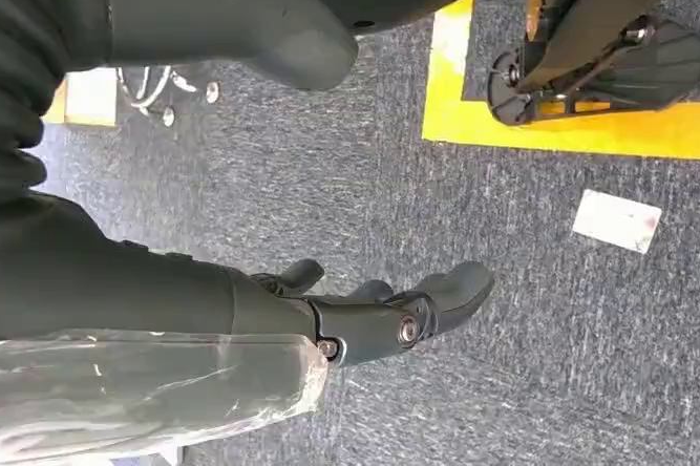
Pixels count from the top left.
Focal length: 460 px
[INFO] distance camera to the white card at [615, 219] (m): 0.53
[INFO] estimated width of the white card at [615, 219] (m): 0.05
